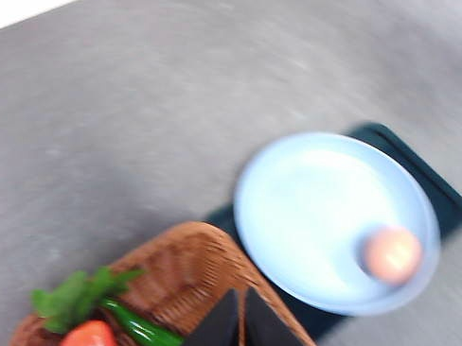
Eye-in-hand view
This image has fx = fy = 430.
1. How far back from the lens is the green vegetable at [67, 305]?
34.1 cm
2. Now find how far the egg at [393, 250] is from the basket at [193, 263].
19.4 cm
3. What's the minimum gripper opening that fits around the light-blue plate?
22.9 cm
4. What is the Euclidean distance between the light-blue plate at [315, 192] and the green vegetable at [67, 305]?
28.0 cm
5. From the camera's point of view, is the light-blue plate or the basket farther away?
the light-blue plate
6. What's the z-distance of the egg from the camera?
42.1 cm
